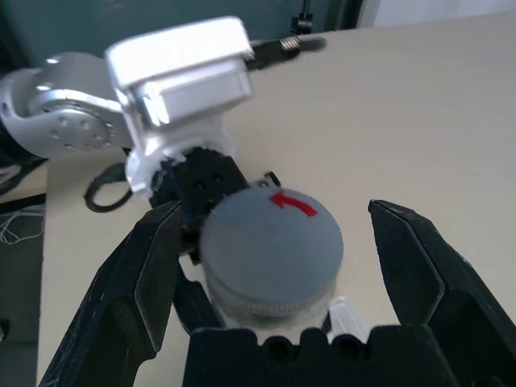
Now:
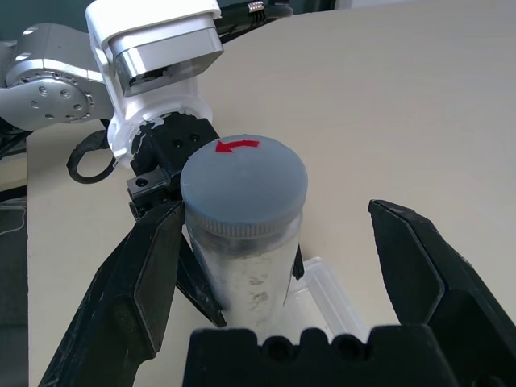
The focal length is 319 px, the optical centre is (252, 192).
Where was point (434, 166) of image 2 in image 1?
[464, 199]
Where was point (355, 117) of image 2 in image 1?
[379, 143]
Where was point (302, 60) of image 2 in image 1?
[325, 82]
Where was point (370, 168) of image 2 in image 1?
[395, 199]
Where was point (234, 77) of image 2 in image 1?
[255, 98]
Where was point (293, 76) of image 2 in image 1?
[316, 99]
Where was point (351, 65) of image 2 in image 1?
[375, 88]
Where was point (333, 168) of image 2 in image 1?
[356, 197]
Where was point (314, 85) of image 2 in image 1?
[337, 108]
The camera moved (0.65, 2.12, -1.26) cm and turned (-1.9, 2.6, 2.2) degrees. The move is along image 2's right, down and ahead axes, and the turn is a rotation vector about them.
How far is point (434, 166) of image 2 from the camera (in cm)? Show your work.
Match in image 1: (464, 199)
Lens distortion: small
With the camera's turn undone = (464, 199) rotated by (1.9, -2.6, -2.2) degrees = (444, 181)
Disparity in y = 181 - 166 = 15 px
Pixels from centre = 181 - 192 = -11 px
Depth = (focal length · move down - pixels from centre · move ahead) / disparity = (319 · 2.12 - (-11) · (-1.26)) / 15 = (676.28 - 13.86) / 15 = 662.42 / 15 = 44.2 cm
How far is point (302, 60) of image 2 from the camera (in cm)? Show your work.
Match in image 1: (325, 82)
Lens distortion: small
With the camera's turn undone = (325, 82) rotated by (1.9, -2.6, -2.2) degrees = (306, 69)
Disparity in y = 69 - 60 = 9 px, too small to triangulate
Depth ≈ 64.1 cm
